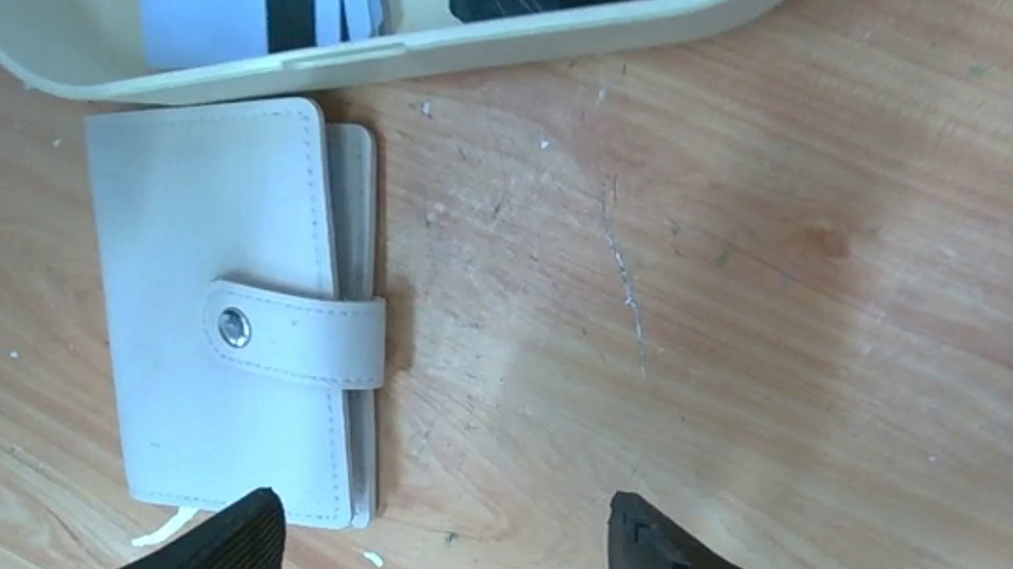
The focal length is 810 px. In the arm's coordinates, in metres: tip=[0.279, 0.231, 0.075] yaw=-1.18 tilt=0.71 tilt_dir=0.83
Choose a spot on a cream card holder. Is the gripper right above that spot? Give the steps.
Cream card holder: at (244, 309)
Spot straight below the gripper: (530, 437)
Gap right in the picture ≈ -0.066 m
Gap up in the picture ≈ 0.032 m
Picture right, in the arm's axes = (cos(yaw), sin(yaw)) = (cos(-1.18), sin(-1.18)) = (0.381, -0.925)
Picture up, in the arm's axes = (-sin(yaw), cos(yaw)) = (0.925, 0.381)
Move = gap right × picture right + gap up × picture up = -0.066 × (0.381, -0.925) + 0.032 × (0.925, 0.381) = (0.004, 0.073) m
New position = tip + move = (0.279, 0.231) + (0.004, 0.073) = (0.283, 0.304) m
Length of the move = √(0.004² + 0.073²) = 0.073 m
Lined up (within 0.02 m)? 0.073 ≥ 0.02, so no
